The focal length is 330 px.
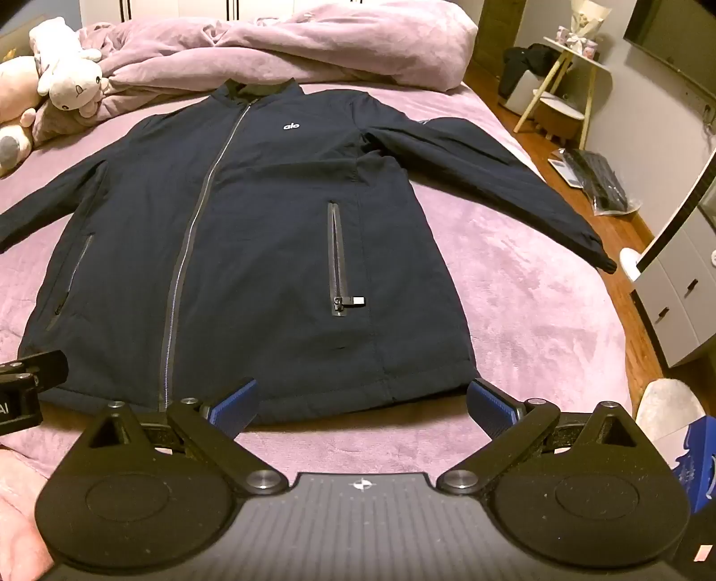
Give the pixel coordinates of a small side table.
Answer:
[552, 79]

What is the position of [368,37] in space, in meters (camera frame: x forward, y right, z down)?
(0.615, 0.015, -0.634)

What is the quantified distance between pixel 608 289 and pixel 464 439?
1.289 meters

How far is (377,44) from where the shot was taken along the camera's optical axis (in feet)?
2.048

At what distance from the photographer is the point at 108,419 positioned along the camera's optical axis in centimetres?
6.7

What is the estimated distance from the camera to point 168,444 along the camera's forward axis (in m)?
0.077

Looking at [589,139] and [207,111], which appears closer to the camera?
[207,111]

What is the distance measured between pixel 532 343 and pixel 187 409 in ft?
1.125

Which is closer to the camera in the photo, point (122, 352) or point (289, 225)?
point (122, 352)

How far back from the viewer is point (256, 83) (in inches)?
26.96

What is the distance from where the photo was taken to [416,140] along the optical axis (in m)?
0.482

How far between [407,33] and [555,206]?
0.558 metres

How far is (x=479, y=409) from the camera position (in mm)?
111

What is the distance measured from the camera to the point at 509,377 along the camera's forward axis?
12.20 inches

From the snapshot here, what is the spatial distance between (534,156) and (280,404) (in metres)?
1.999

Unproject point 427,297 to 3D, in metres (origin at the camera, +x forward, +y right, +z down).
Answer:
(0.330, 0.065, -0.004)

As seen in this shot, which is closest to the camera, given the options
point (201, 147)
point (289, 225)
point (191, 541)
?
point (191, 541)

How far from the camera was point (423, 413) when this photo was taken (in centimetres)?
28.6

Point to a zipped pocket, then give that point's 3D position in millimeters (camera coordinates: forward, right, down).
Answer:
(338, 259), at (354, -25, -46)
